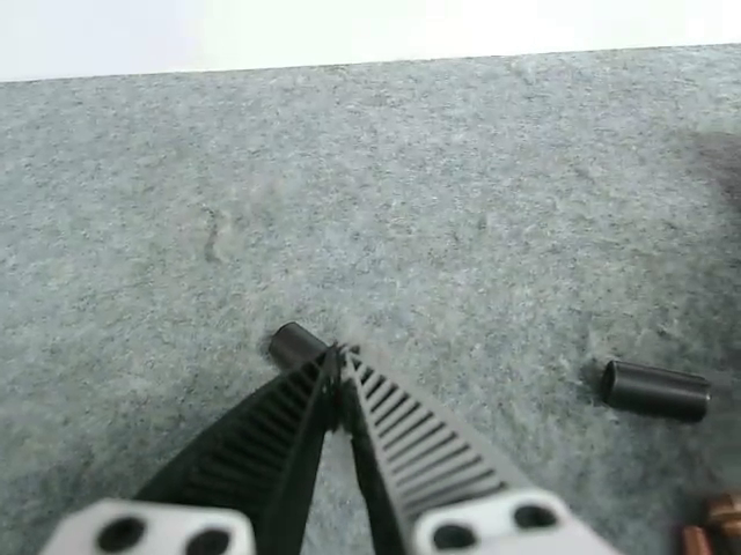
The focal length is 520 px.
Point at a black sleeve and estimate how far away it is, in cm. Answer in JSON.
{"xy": [295, 343], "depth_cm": 21.4}
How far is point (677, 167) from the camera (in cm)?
30.6
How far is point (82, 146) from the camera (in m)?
0.349
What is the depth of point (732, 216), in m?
0.275
